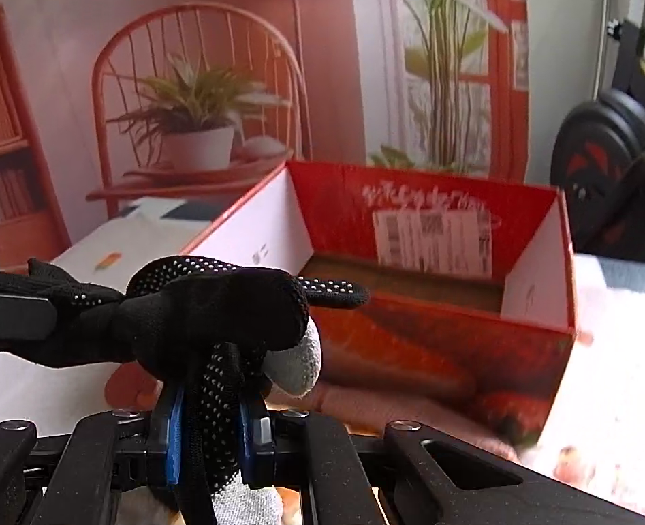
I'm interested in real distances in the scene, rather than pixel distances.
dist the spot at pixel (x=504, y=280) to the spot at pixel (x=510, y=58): 66 centimeters
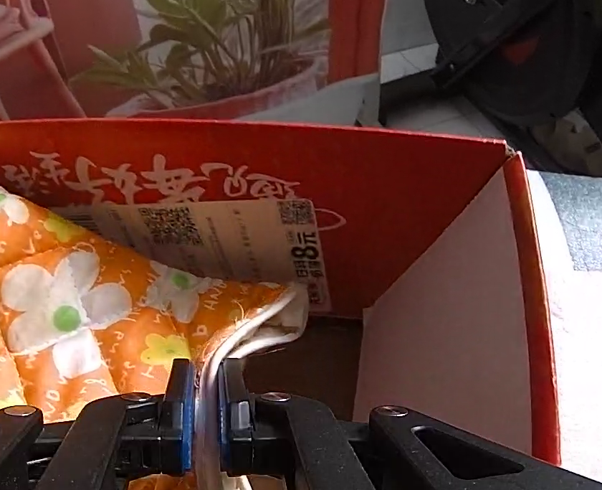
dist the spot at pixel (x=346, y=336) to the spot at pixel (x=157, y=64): 59 centimeters
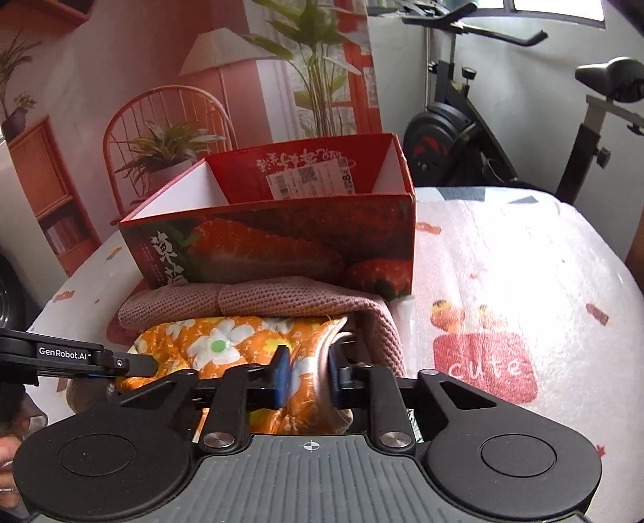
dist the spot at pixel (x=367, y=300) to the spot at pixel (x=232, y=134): 81 centimeters
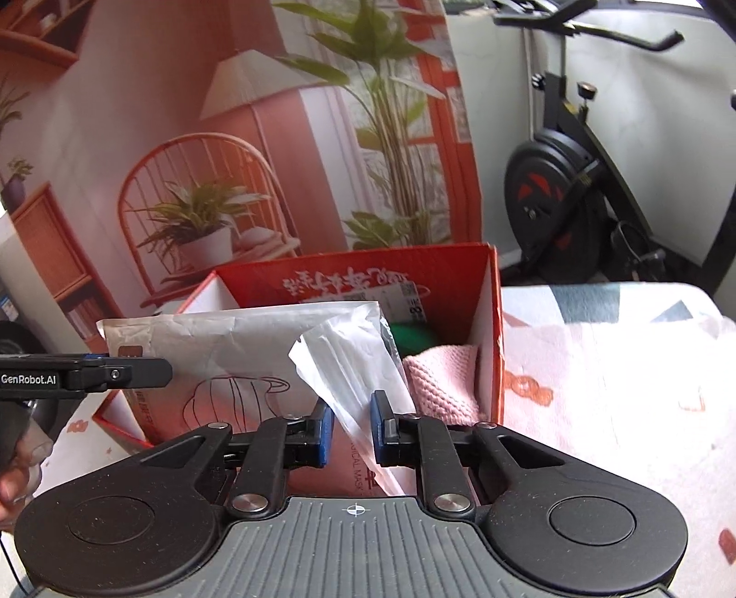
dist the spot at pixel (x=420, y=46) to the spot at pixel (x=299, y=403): 83 centimeters
